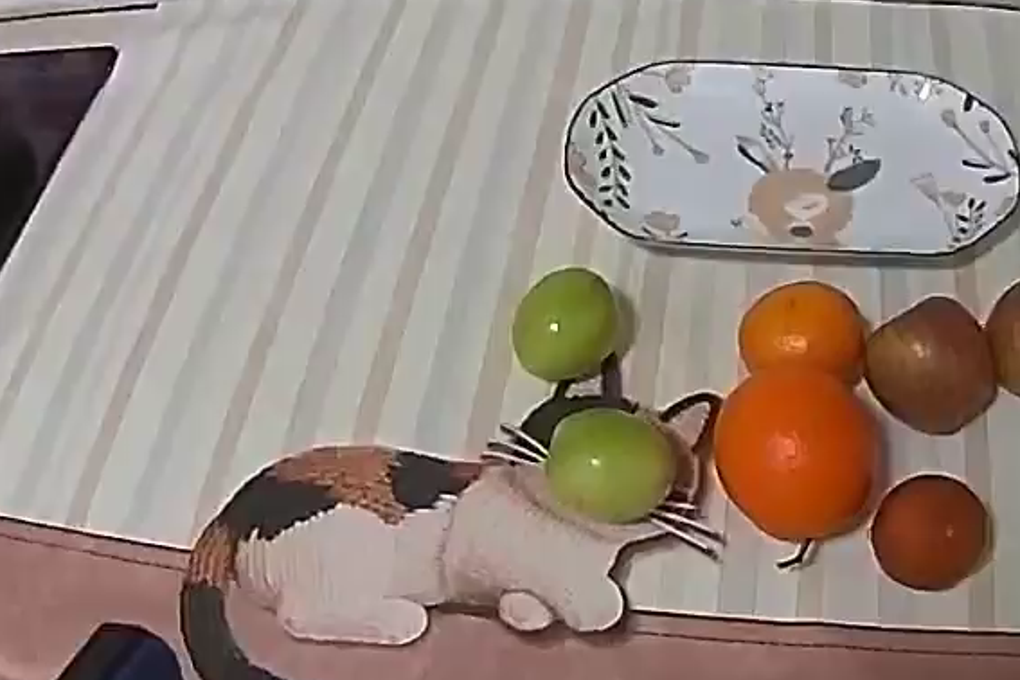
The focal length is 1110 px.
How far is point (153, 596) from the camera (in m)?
0.54
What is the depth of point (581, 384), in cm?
60.1
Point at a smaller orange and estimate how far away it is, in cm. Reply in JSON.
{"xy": [806, 322], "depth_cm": 56.3}
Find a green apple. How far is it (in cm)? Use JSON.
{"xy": [617, 461], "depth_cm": 52.6}
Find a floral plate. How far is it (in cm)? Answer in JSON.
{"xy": [688, 152], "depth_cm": 69.4}
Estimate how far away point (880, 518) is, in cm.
50.3
